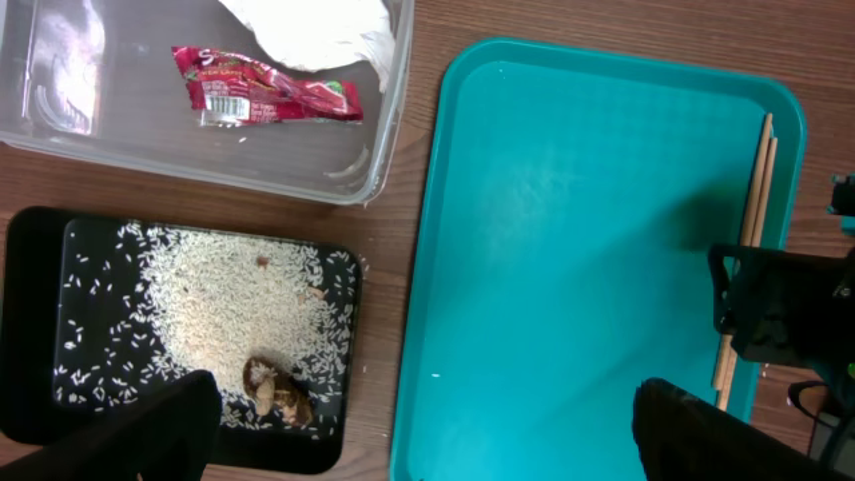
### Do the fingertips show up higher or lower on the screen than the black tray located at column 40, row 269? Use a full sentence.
The fingertips are lower in the picture.

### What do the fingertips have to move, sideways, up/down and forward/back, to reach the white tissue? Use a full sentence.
Relative to the jaws and in their own frame, the white tissue is 7.8 centimeters left, 7.1 centimeters up and 28.2 centimeters forward.

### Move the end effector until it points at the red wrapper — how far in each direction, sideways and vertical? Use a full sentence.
Pointing the fingers straight at the red wrapper calls for a shift of 12.3 centimeters left and 2.6 centimeters up.

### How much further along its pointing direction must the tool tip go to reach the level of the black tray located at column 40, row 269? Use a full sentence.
To be level with the black tray, the gripper must still advance 23.3 centimeters.

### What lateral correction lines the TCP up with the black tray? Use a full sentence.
The arm's lateral step to align the jaws with the black tray is 31.5 centimeters left.

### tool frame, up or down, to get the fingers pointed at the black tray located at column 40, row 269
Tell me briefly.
You'd move down.

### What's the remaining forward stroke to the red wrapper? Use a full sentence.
Looking down the gripper's axis, the fingertips are behind the red wrapper by 27.8 centimeters.

